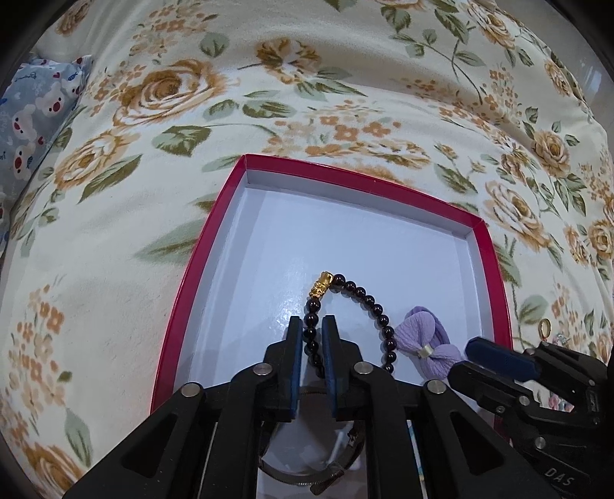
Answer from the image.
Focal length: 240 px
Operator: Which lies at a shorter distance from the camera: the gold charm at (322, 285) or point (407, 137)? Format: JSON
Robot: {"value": "gold charm at (322, 285)"}
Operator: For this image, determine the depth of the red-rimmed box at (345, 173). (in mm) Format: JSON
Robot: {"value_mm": 161}
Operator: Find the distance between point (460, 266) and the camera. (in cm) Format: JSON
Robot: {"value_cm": 17}
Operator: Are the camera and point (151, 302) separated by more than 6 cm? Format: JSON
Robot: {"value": true}
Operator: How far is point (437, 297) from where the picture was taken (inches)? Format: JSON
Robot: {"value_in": 6}
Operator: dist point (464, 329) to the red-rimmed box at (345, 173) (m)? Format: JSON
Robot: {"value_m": 0.15}
